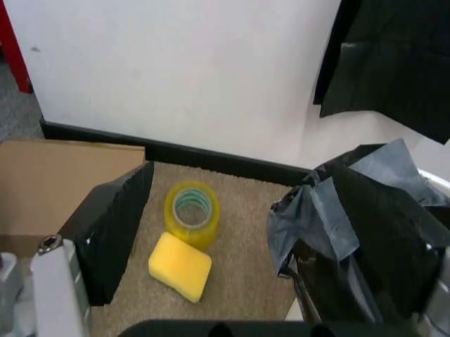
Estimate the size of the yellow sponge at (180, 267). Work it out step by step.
Real size ≈ 11.2 cm
Endpoints: (152, 251), (205, 281)
Size in pixels = sqrt((205 - 152)^2 + (281 - 251)^2) = 61 px
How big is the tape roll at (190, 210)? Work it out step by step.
Real size ≈ 12.1 cm
Endpoints: (166, 198), (217, 224)
Size in pixels = sqrt((217 - 166)^2 + (224 - 198)^2) = 57 px
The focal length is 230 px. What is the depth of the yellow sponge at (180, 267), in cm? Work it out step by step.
Distance = focal length * real size / size in pixels = 230 * 11.2 / 61 = 42.2 cm
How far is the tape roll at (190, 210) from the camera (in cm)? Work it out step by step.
Distance = focal length * real size / size in pixels = 230 * 12.1 / 57 = 48.8 cm
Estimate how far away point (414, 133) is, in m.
0.54
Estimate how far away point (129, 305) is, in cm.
41.2
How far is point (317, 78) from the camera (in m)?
0.48
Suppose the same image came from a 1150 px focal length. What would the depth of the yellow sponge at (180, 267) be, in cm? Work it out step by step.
Distance = focal length * real size / size in pixels = 1150 * 11.2 / 61 = 211.1 cm
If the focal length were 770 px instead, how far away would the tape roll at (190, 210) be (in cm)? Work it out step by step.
Distance = focal length * real size / size in pixels = 770 * 12.1 / 57 = 163.5 cm
